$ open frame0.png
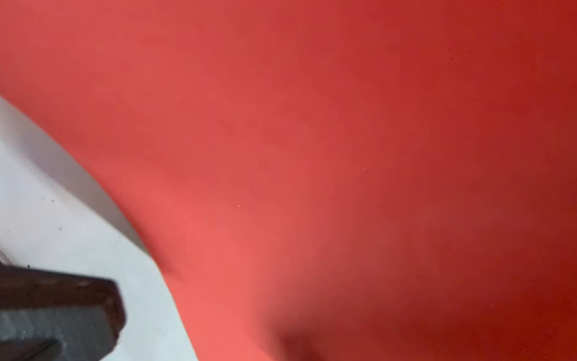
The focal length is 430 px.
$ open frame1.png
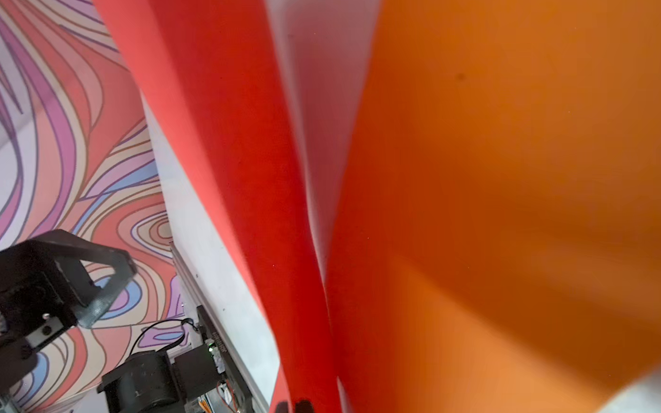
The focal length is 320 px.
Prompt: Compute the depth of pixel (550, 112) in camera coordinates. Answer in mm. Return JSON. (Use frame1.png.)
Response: {"estimate_mm": 77}

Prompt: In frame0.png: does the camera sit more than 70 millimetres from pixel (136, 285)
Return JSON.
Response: {"estimate": true}

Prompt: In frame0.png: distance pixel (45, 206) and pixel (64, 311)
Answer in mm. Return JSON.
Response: {"estimate_mm": 99}

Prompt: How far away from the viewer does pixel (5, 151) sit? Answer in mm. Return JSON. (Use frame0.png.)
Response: {"estimate_mm": 192}

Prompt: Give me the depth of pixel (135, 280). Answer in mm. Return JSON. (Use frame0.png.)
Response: {"estimate_mm": 159}

